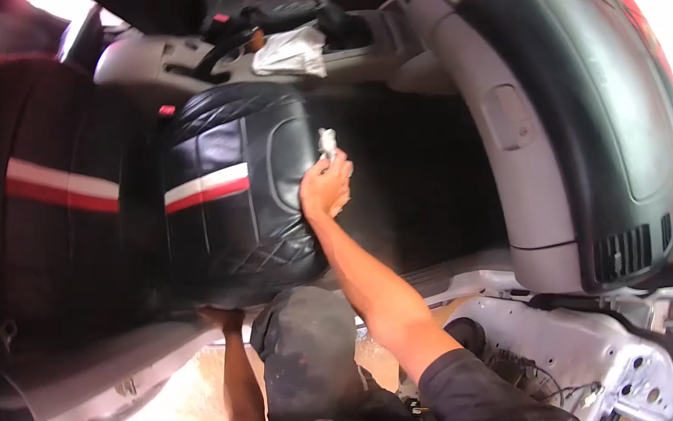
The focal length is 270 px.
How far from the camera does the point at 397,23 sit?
0.577 m

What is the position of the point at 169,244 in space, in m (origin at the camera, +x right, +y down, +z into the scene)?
(-0.381, 0.081, 0.524)

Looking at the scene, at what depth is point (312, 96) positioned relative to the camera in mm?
676

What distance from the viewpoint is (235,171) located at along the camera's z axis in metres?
0.520

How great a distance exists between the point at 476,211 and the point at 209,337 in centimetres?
100.9

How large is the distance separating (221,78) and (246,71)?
71 mm

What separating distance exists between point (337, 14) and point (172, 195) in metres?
0.560

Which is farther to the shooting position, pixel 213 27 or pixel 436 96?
pixel 436 96

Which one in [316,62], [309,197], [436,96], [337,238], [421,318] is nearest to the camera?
[421,318]

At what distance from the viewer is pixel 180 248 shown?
1.703 feet

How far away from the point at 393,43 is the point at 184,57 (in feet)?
1.741

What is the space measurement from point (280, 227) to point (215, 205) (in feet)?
0.499

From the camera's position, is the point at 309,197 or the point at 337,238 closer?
the point at 337,238

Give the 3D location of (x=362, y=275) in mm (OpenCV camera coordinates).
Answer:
(35, 89, 357)

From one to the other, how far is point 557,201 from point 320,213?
37.4 cm

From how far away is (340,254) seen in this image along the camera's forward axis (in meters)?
0.402

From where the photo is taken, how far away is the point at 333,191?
0.512 metres

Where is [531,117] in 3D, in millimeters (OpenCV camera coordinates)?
(270, -126, 283)

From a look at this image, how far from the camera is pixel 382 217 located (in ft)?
2.879

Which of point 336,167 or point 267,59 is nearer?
point 336,167

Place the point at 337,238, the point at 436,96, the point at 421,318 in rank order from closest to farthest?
the point at 421,318, the point at 337,238, the point at 436,96

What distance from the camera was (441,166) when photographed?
878 millimetres

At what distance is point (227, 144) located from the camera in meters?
0.530
